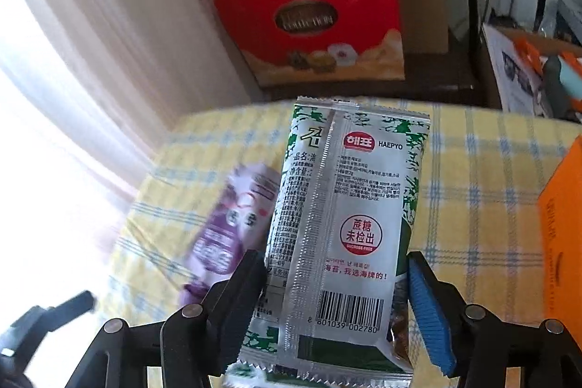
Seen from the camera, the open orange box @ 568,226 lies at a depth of 11 centimetres.
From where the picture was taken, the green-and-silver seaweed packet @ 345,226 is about 11 centimetres away.
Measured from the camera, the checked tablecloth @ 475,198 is 19 centimetres away.
